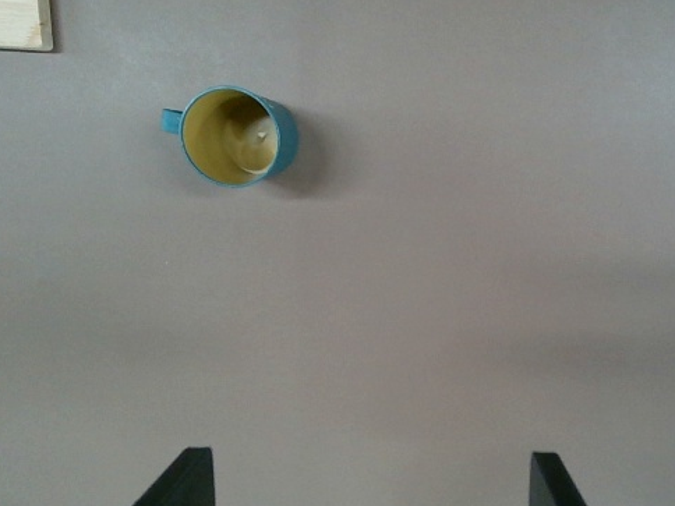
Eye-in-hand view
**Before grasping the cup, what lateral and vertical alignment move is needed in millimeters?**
left 158 mm, then up 148 mm

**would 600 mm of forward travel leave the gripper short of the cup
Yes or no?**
no

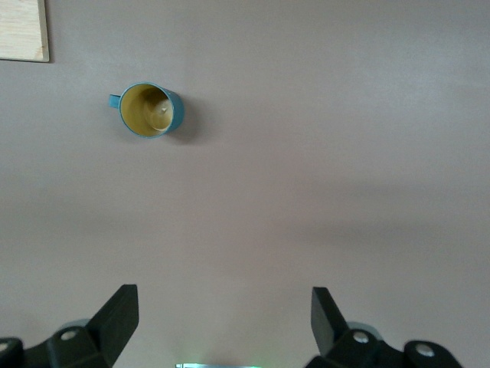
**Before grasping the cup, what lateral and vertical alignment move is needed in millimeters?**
left 158 mm, then up 152 mm

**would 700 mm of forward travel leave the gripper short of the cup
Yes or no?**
no

